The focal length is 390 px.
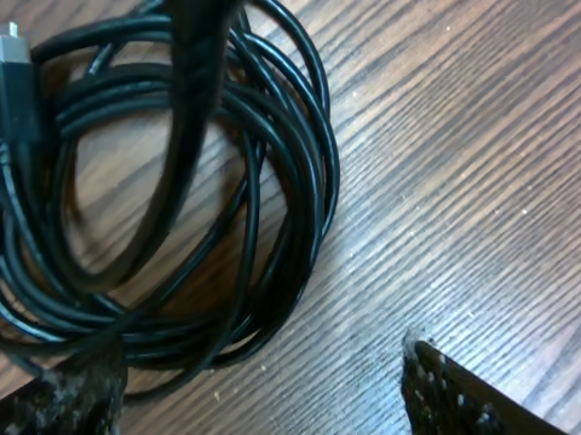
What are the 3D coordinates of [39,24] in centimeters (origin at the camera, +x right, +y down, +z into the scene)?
(-8.9, -6.9, 13.4)

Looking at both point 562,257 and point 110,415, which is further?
point 562,257

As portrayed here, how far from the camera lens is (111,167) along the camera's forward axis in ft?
0.453

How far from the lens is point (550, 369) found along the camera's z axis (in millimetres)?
152

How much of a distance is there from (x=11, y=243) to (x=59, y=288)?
2.2 centimetres

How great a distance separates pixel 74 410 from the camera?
7.0 cm

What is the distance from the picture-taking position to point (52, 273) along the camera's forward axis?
5.04 inches

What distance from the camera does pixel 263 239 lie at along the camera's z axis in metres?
0.143

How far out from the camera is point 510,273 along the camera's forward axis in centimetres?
15.0

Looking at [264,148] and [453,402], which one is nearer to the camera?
[453,402]

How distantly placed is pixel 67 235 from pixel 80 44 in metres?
0.066

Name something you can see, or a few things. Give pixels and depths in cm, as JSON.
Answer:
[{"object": "coil", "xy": [282, 157], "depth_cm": 13.0}, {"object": "silver-tipped plug", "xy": [7, 51], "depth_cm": 10.4}]

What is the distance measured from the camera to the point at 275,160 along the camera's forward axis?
0.465 ft

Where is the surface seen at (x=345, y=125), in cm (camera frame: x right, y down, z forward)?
(2.0, -3.3, 14.3)

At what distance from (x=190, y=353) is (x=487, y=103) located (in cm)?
13.8

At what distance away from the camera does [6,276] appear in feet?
0.429

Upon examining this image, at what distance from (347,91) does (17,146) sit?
0.109 m
